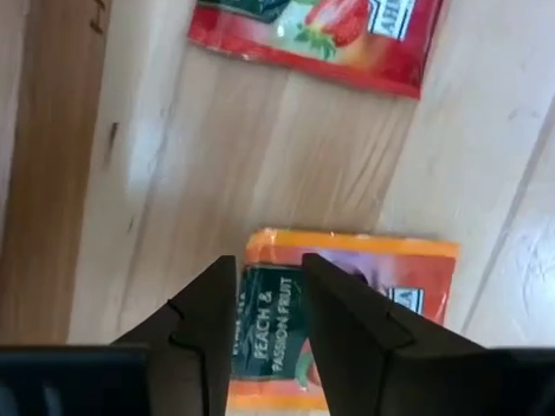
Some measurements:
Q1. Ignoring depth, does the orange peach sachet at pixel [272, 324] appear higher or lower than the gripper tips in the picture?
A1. The orange peach sachet at pixel [272, 324] is lower in the picture.

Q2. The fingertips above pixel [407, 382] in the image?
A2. Yes.

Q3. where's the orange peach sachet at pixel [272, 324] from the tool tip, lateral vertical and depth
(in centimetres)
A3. The displacement from the fingertips to the orange peach sachet at pixel [272, 324] in the end-effector frame is 0.2 centimetres right, 2.8 centimetres down and 1.4 centimetres forward.

